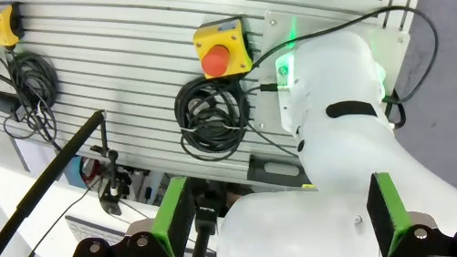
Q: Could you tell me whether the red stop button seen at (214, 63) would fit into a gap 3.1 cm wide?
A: No
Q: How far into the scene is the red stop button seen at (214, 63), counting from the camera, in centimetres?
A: 45.7 cm
